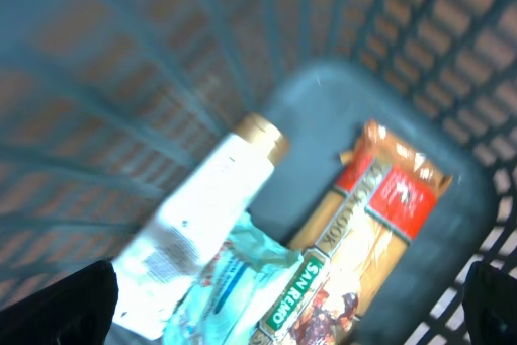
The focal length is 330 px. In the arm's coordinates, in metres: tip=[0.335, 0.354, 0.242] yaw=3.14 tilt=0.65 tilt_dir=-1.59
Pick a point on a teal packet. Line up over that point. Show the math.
Teal packet: pixel (239, 285)
Going straight down, the gripper lands at: (279, 247)
Gap right in the picture ≈ -0.032 m
Gap up in the picture ≈ -0.030 m
Picture right, in the arm's axes = (cos(yaw), sin(yaw)) = (cos(3.14), sin(3.14)) = (-1.000, 0.002)
Picture up, in the arm's axes = (-sin(yaw), cos(yaw)) = (-0.002, -1.000)
Move = gap right · picture right + gap up · picture up = -0.032 · (-1.000, 0.002) + (-0.030) · (-0.002, -1.000) = (0.032, 0.030) m
New position = tip + move = (0.335, 0.354) + (0.032, 0.030) = (0.367, 0.384) m
Length of the move = √(0.032² + 0.030²) = 0.044 m
Lined up to begin with (within 0.02 m)? 0.044 ≥ 0.02, so no
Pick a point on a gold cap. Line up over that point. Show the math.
Gold cap: pixel (255, 128)
Going straight down, the gripper lands at: (279, 247)
Gap right in the picture ≈ -0.022 m
Gap up in the picture ≈ 0.104 m
Picture right, in the arm's axes = (cos(yaw), sin(yaw)) = (cos(3.14), sin(3.14)) = (-1.000, 0.002)
Picture up, in the arm's axes = (-sin(yaw), cos(yaw)) = (-0.002, -1.000)
Move = gap right · picture right + gap up · picture up = -0.022 · (-1.000, 0.002) + 0.104 · (-0.002, -1.000) = (0.022, -0.104) m
New position = tip + move = (0.335, 0.354) + (0.022, -0.104) = (0.357, 0.250) m
Length of the move = √(0.022² + (-0.104)²) = 0.106 m
Lined up to begin with (within 0.02 m)? 0.106 ≥ 0.02, so no
